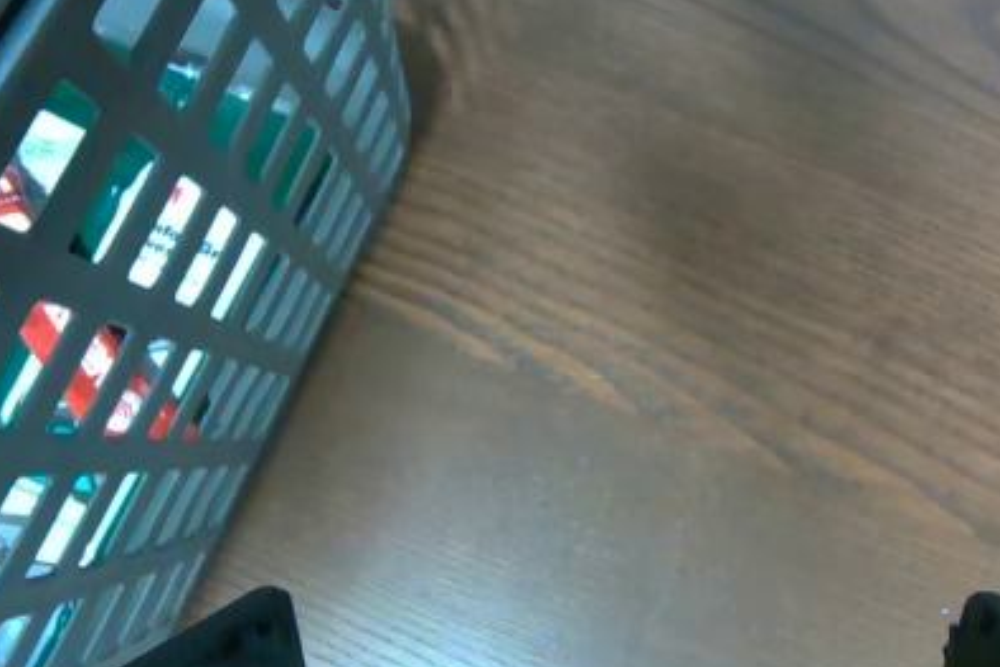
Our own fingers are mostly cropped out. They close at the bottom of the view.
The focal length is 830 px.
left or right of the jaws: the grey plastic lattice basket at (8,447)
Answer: left
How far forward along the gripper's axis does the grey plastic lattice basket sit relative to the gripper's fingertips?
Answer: 2.6 inches
